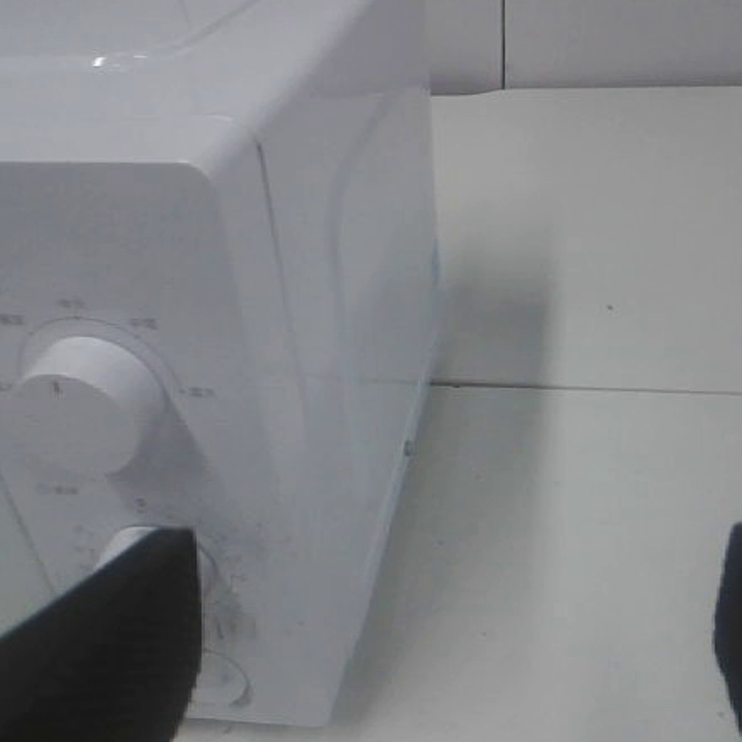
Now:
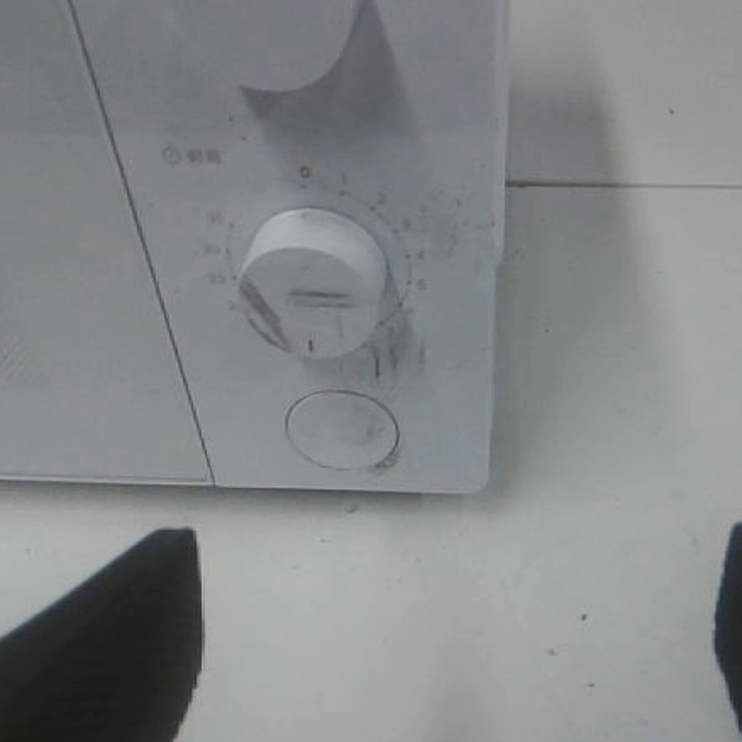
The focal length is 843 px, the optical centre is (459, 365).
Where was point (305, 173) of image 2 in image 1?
[141, 503]
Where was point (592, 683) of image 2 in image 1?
out of view
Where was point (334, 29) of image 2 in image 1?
[124, 441]
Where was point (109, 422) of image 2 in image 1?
hidden
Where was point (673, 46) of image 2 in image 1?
[630, 233]
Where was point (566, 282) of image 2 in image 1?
[471, 492]
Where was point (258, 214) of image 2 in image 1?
[109, 526]
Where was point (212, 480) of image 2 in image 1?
hidden
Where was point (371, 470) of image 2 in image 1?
[231, 705]
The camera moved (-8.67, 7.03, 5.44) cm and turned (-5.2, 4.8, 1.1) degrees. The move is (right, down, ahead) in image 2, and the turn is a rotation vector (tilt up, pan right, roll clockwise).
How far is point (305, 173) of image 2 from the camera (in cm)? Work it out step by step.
Same point in image 1: (141, 503)
Lens distortion: small
With the camera's turn undone = (141, 503) rotated by (5.2, -4.8, -1.1) degrees = (64, 436)
Parallax in y = 436 - 173 = 263 px
Pixels from centre = 436 - 365 = 71 px
Depth = (focal length × move down - pixels from centre × move ahead) / parallax = (843 × 7.03 - 71 × 5.44) / 263 = (5926.29 - 386.24) / 263 = 5540.05 / 263 = 21.1 cm
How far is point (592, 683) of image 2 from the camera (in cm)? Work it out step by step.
Same point in image 1: out of view, so can't triangulate
Depth by eye ≈ 25.7 cm
